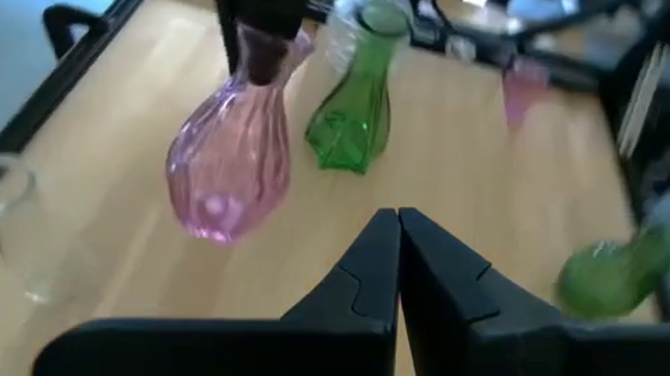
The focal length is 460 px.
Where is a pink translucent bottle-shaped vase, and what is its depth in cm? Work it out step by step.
Pixel: (227, 158)
Edges: (217, 239), (250, 28)
Size in pixels = √((250 - 217)² + (239 - 28)²) = 214 px
Real size ≈ 10.4 cm
Distance = focal length × real size / size in pixels = 460 × 10.4 / 214 = 22.4 cm
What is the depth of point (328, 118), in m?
0.352
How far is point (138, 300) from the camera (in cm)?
40.6
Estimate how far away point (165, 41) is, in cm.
60.7
